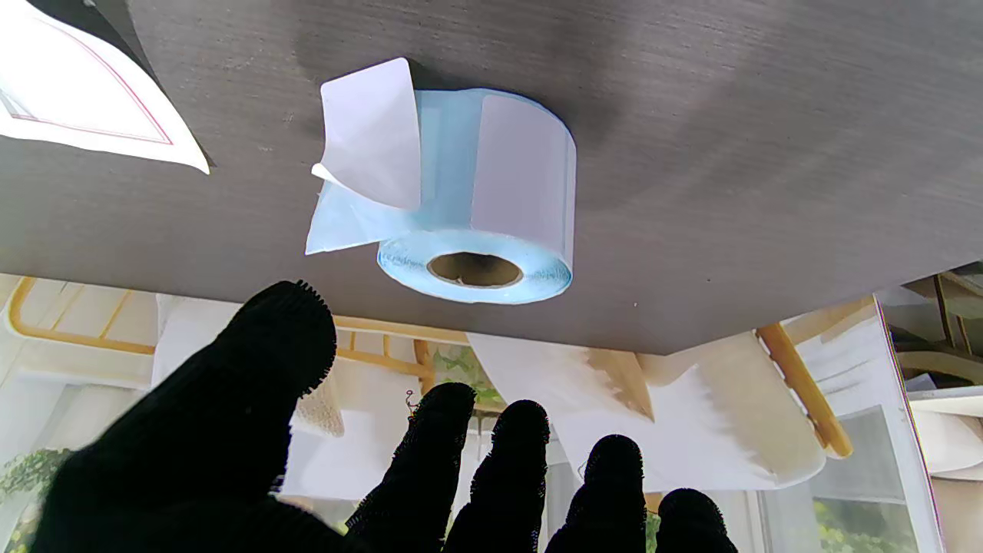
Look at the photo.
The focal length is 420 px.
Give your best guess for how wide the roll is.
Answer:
roughly 0.10 m
